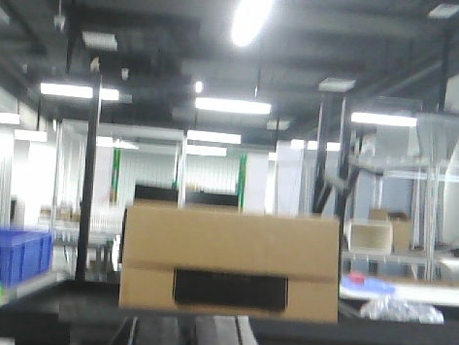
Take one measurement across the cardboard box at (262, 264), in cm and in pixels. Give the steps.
Real size ≈ 45.1 cm
Edge pixels: (123, 254), (339, 271)
Size in pixels = √((339 - 123)² + (271 - 254)²) = 217 px
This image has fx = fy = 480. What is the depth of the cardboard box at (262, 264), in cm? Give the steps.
Distance from the camera = focal length × real size / size in pixels = 480 × 45.1 / 217 = 99.8 cm
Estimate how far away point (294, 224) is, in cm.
101.1
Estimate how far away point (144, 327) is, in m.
0.102
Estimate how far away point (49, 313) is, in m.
1.314
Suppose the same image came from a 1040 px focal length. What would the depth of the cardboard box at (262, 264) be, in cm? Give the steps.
Distance from the camera = focal length × real size / size in pixels = 1040 × 45.1 / 217 = 216.1 cm
